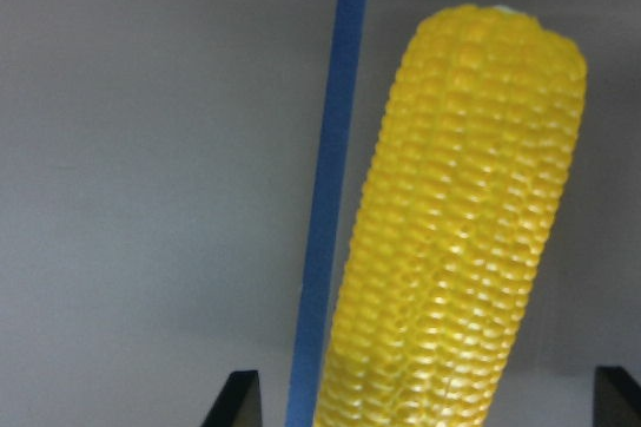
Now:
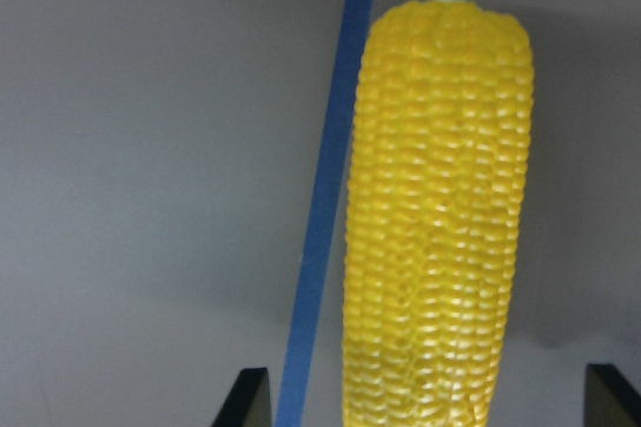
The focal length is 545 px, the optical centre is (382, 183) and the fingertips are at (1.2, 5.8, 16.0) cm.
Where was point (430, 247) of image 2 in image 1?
[441, 273]
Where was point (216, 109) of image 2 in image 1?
[204, 134]
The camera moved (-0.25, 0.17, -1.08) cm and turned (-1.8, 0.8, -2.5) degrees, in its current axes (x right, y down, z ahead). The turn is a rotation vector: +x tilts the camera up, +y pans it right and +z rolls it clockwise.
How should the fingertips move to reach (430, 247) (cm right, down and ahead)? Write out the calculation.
Match in image 1: (441, 273)
Lens distortion: small, but there's too little parallax to triangulate reliably
Depth ≈ 14.6 cm
Right of the camera = (x − centre x) × depth / focal length = (430 − 382) × 14.6 / 545 = 1.3 cm
Down from the camera = (y − centre y) × depth / focal length = (247 − 183) × 14.6 / 545 = 1.7 cm
Offset = (right, down, depth) − fingertips = (1.3, 1.7, 14.6) − (1.2, 5.8, 16.0) = (0.1, -4.1, -1.4) cm
Between the fingers? no
